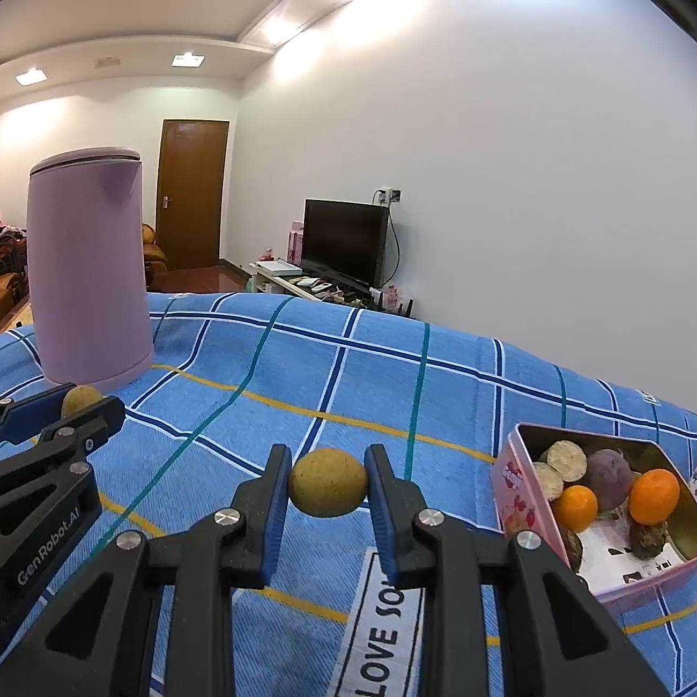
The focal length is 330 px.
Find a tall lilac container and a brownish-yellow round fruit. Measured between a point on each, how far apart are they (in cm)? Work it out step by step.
Tall lilac container: pixel (84, 216), depth ≈ 19.7 cm
Brownish-yellow round fruit: pixel (328, 480), depth ≈ 10.2 cm
Offset in the image plane ≈ 25.8 cm
Depth offset = 19.7 - 10.2 = 9.5 cm
Distance = sqrt(offset in the image plane^2 + depth offset^2) = sqrt(25.8^2 + 9.5^2) = 27.5 cm
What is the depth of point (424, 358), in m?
0.302
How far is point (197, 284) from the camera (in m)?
3.405
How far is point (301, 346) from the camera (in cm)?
31.8
